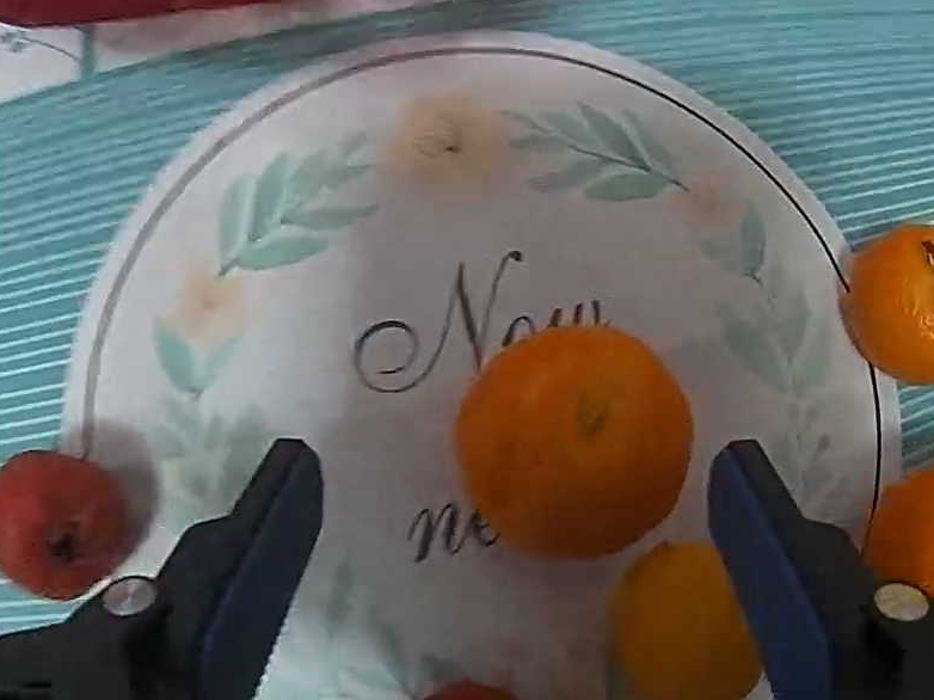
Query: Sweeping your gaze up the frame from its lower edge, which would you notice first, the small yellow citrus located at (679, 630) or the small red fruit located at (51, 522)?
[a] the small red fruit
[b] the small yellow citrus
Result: b
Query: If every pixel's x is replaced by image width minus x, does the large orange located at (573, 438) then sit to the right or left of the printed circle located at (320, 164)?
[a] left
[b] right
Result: a
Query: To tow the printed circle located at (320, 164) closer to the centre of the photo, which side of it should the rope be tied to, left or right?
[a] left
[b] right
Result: b
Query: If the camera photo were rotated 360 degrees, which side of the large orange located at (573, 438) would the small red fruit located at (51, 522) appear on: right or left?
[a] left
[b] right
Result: a
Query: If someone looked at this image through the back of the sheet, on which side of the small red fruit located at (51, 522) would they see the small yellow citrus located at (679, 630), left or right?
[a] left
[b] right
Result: a
